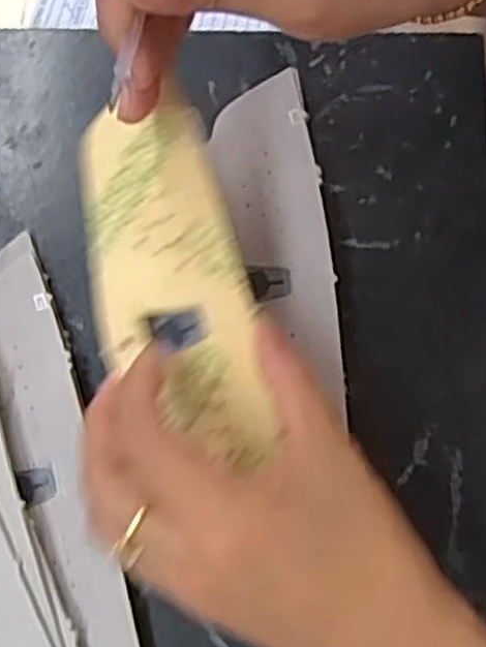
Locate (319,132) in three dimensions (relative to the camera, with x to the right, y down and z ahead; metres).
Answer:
(0.036, -0.090, 0.375)

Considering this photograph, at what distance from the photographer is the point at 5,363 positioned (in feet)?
1.140

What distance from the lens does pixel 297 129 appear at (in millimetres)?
356

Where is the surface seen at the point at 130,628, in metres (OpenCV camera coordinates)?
(-0.045, 0.120, 0.328)

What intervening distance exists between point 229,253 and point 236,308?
0.067 ft

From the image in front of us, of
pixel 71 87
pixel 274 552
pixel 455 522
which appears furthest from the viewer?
pixel 71 87

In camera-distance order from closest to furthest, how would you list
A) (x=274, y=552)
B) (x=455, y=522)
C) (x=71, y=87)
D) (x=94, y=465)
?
(x=274, y=552)
(x=94, y=465)
(x=455, y=522)
(x=71, y=87)

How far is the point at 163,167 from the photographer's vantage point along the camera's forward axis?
0.296 metres

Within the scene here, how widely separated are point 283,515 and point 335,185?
0.174 m

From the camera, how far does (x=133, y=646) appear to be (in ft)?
1.074

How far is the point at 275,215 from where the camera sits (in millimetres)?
348

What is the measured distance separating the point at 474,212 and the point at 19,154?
0.699 feet

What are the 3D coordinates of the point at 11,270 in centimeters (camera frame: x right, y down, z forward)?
(-10.2, -2.4, 35.5)

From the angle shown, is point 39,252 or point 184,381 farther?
point 39,252

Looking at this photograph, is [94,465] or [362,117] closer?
[94,465]

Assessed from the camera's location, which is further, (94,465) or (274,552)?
(94,465)

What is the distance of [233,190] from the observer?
0.350 meters

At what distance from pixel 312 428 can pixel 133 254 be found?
0.092 metres

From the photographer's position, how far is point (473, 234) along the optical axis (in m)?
0.366

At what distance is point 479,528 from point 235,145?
0.193 m

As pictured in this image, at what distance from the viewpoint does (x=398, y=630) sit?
0.848 feet

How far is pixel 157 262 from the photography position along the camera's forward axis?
299mm

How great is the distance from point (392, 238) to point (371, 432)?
0.287 ft
